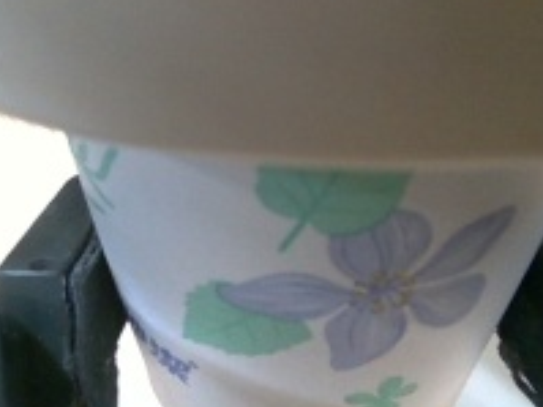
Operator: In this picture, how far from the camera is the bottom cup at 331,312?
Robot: 2.4 inches
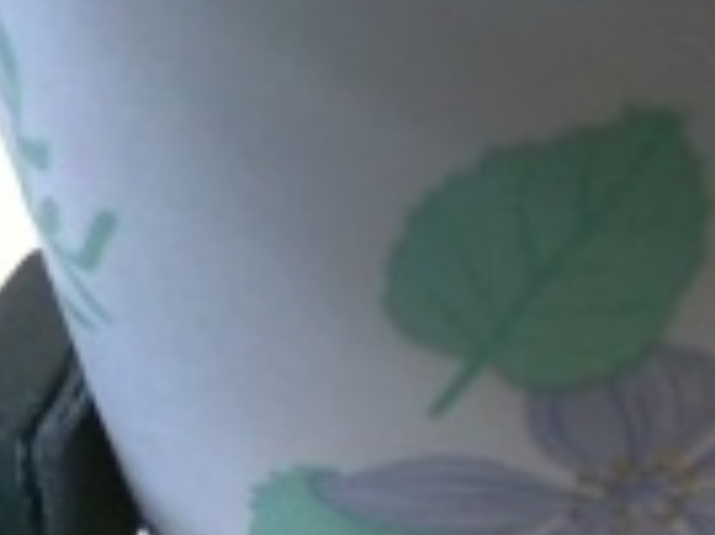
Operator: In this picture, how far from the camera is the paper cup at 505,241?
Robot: 1.8 inches
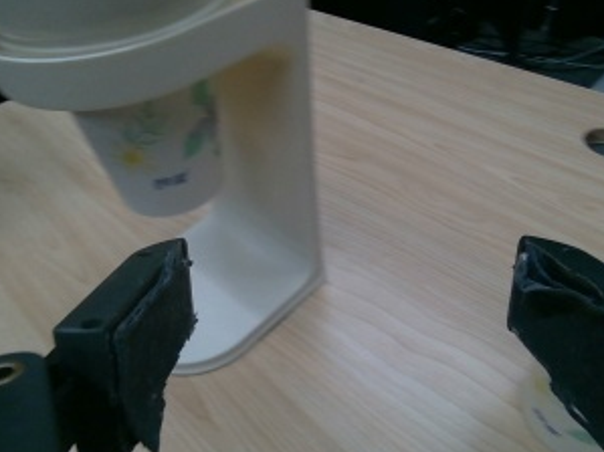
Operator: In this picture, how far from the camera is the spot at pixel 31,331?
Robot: 11.4 inches
